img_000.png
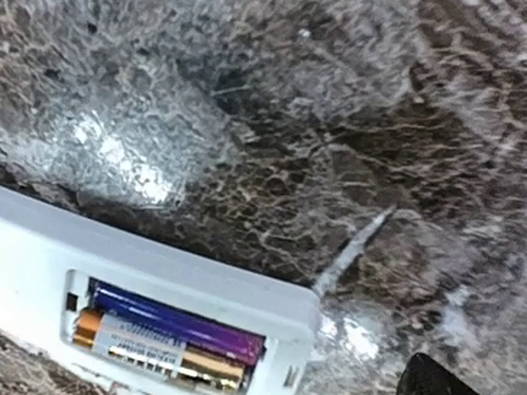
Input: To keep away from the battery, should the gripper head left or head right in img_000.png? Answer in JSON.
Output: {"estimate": "right"}
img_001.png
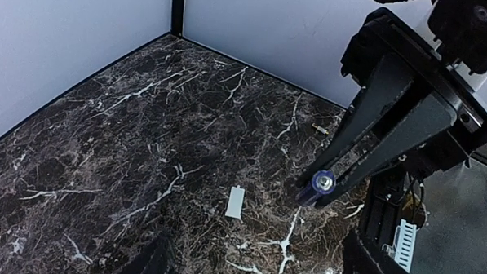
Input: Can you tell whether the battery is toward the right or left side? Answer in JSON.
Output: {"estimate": "right"}
